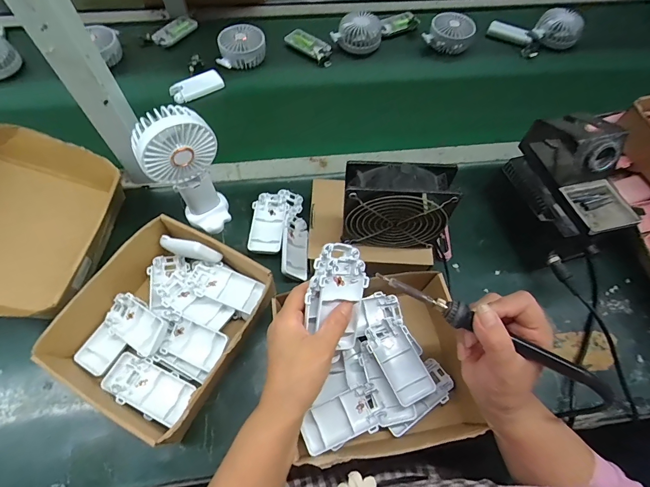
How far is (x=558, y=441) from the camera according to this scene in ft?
1.061

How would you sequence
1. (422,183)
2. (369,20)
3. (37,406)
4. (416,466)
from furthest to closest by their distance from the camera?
(369,20) > (416,466) > (37,406) > (422,183)

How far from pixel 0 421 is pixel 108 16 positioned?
76.3 centimetres

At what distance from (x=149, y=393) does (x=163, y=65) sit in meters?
0.618

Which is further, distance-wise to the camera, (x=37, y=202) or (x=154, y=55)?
(x=154, y=55)

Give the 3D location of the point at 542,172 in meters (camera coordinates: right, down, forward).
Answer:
(0.291, -0.095, 0.474)

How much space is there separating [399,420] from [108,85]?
1.677ft

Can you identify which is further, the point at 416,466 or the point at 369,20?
the point at 369,20

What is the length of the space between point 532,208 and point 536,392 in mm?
237

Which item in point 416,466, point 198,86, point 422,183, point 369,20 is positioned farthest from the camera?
point 369,20

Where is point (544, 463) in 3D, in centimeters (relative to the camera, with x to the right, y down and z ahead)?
(20.3, 20.3, 32.6)

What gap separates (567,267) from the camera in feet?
1.518

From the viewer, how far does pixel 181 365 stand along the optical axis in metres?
0.411

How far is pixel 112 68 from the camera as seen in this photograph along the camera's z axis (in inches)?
27.08

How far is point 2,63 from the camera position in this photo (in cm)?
65.5

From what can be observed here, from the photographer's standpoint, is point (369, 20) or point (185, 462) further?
point (369, 20)

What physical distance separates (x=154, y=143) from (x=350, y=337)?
0.951 ft

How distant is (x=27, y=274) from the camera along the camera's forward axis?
0.477 meters

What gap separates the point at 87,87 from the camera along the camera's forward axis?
1.299ft

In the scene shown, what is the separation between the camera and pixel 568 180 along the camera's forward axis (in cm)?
43.8

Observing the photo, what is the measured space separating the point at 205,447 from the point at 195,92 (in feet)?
1.890

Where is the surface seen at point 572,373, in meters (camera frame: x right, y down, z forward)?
(0.204, 0.107, 0.292)

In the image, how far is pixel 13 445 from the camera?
0.392m
